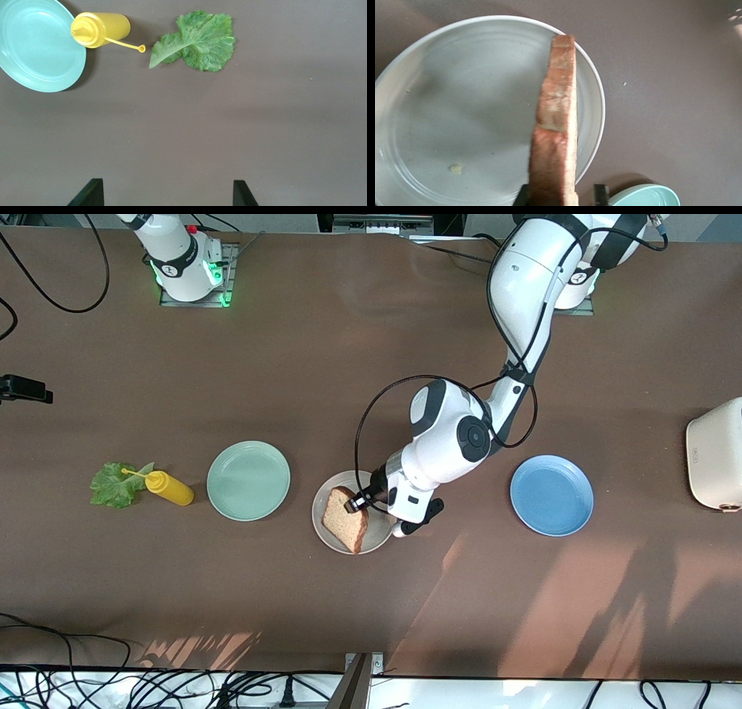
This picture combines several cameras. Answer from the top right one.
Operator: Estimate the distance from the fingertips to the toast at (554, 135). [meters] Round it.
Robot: 0.06 m
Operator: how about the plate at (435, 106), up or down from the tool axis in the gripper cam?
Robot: up
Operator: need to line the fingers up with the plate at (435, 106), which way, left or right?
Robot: left
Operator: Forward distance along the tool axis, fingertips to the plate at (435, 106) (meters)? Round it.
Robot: 0.06 m
